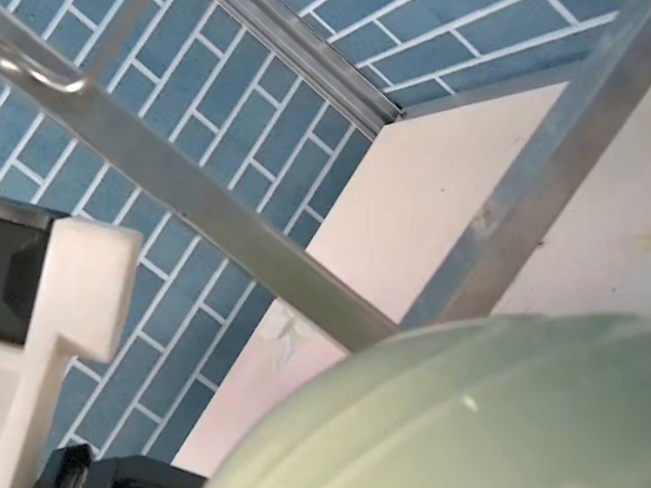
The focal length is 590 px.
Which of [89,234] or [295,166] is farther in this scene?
[295,166]

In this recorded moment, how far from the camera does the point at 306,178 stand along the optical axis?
690 millimetres

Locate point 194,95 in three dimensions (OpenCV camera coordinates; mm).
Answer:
(-141, -150, 623)

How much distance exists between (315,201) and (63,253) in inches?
23.30

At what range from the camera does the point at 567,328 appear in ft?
0.27

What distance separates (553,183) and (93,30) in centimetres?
52.5

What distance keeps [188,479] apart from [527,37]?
1.509ft

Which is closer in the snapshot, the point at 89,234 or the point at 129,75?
the point at 89,234

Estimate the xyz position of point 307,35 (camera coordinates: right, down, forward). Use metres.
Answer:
(-0.025, -0.208, 0.653)

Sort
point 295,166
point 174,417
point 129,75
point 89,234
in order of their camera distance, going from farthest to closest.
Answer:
1. point 295,166
2. point 174,417
3. point 129,75
4. point 89,234

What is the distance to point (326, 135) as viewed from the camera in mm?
700

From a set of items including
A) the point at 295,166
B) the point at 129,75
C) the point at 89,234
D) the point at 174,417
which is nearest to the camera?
the point at 89,234

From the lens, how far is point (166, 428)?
62.4 centimetres

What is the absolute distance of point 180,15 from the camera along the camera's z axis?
2.005 feet

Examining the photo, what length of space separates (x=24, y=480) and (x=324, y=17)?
1.882 feet

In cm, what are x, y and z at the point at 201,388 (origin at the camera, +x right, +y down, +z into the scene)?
(-13.9, 15.2, 64.2)

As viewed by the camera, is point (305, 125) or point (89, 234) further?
point (305, 125)

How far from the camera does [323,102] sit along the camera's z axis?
69.6 centimetres

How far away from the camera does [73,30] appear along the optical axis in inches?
21.96

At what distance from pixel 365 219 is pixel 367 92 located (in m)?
0.18

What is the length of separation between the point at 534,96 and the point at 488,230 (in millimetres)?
347

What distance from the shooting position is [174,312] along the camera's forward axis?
623mm

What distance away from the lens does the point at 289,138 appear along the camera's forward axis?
678mm
